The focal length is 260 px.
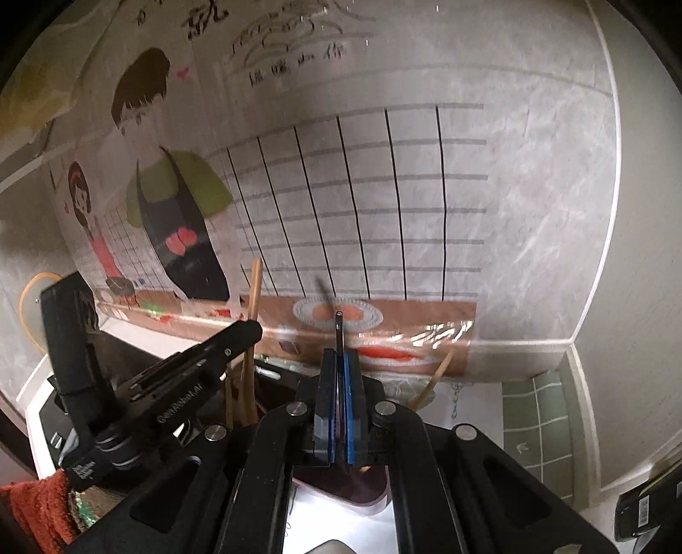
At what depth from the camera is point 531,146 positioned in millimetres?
147

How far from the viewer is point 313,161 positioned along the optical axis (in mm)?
216

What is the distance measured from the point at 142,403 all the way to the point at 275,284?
0.788 feet

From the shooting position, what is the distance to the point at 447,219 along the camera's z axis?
0.697ft

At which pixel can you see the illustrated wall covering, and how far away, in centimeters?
[383, 191], 21.6 centimeters

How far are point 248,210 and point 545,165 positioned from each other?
0.976 feet

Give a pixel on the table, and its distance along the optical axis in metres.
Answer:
(469, 396), 0.278 metres

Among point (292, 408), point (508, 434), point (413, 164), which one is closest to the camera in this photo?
point (292, 408)

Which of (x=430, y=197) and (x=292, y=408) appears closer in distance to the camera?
(x=292, y=408)

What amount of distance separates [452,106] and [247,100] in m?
0.184

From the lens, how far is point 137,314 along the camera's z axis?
1.782 ft

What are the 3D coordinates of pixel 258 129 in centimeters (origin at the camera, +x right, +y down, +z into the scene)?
(-7.7, -15.2, 20.7)

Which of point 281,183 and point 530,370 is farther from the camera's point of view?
point 530,370

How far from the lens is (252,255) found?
1.003 ft

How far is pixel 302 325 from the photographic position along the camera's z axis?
352 mm

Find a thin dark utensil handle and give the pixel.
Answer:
[338,330]

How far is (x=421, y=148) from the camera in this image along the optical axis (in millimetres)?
183

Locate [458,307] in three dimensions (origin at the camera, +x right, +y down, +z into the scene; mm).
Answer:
(127, 20, 262)

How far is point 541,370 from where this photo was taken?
0.829 feet

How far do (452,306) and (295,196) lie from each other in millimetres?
198
